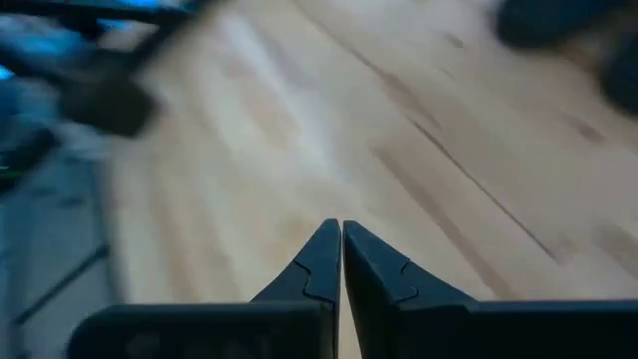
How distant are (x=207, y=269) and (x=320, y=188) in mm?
136

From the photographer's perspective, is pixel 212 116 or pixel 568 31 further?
pixel 212 116

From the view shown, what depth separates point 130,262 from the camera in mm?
362

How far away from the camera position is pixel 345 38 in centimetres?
35.3

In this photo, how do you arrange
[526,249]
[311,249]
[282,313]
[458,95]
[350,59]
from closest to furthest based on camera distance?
[282,313], [311,249], [526,249], [458,95], [350,59]

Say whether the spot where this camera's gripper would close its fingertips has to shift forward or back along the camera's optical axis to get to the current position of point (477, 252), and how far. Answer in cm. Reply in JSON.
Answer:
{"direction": "forward", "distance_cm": 11.9}

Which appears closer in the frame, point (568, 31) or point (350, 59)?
point (568, 31)

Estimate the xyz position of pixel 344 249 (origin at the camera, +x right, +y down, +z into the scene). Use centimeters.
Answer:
(0.8, 2.0, 9.3)

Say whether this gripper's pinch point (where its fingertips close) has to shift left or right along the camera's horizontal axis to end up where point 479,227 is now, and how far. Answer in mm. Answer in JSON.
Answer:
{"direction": "right", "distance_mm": 106}

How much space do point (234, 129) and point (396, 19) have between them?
20.8 cm

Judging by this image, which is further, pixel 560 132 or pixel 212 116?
pixel 212 116

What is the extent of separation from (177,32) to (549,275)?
54.7cm

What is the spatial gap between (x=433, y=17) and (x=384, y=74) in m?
0.074

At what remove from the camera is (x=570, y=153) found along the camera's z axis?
22.7 centimetres

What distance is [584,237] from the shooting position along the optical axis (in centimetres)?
20.7

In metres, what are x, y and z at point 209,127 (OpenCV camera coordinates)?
(-0.129, -0.063, 0.390)

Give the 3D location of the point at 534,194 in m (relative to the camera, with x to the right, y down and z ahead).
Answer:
(0.152, 0.011, 0.226)

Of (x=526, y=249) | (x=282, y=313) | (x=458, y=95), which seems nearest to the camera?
(x=282, y=313)

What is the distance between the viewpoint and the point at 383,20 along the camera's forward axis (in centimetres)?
33.8

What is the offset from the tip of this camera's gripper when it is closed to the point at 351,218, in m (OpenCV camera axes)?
(0.018, 0.014, 0.165)

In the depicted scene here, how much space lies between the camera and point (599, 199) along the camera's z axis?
0.211m

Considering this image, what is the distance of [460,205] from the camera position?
24.4 cm

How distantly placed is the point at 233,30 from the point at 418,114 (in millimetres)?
297

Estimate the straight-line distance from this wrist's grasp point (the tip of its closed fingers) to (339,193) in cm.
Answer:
17.9

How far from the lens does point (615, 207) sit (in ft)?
0.676

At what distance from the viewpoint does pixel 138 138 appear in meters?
0.444

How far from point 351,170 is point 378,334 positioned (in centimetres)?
22.4
